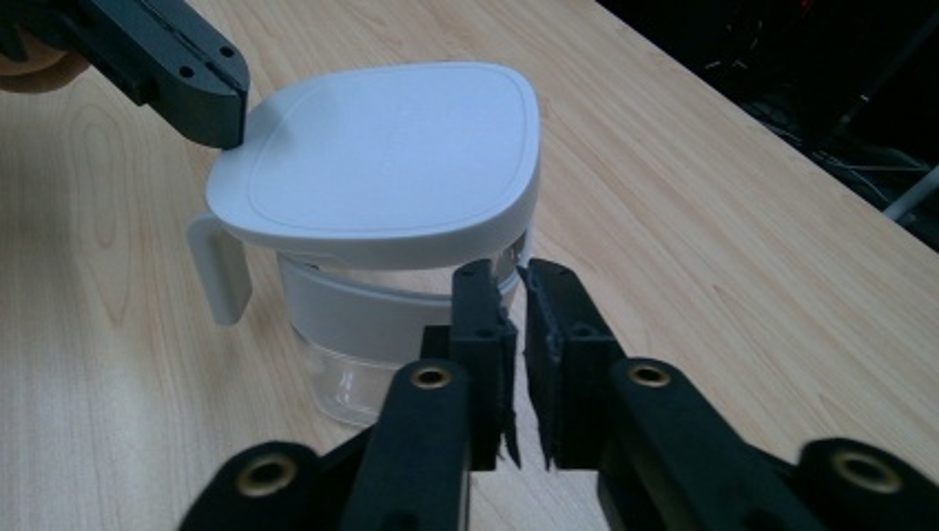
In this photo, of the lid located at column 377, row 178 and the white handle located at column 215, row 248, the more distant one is the white handle.
